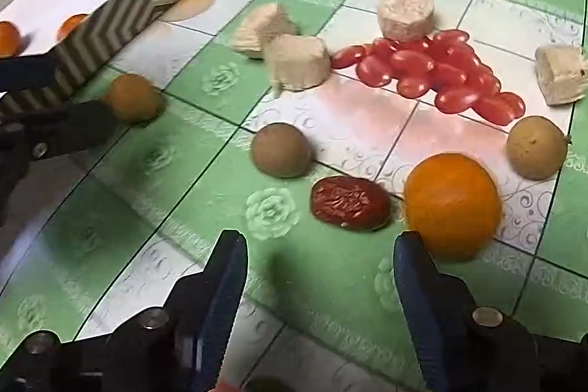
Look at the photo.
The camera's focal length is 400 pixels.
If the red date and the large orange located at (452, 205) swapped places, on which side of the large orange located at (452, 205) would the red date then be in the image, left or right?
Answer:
Right
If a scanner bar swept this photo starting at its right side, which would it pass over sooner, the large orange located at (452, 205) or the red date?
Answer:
The large orange
